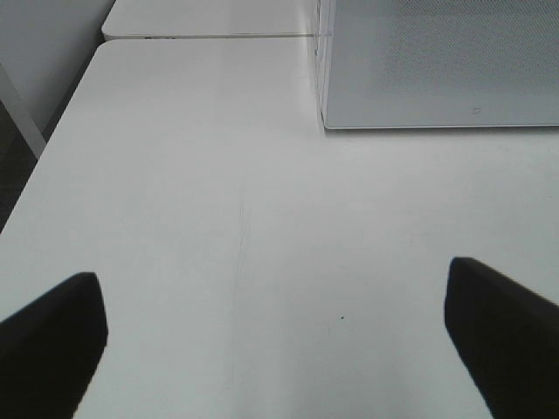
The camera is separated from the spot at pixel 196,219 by 45.7 cm.
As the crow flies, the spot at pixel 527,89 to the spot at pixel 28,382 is 53.2 cm.
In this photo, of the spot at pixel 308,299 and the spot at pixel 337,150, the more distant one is the spot at pixel 337,150.
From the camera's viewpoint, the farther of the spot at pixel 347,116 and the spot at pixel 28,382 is the spot at pixel 347,116.
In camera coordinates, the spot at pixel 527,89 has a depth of 48.1 cm.
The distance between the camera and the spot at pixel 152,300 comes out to 39.6 cm.
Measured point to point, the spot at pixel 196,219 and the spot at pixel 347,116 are 21.0 cm apart.
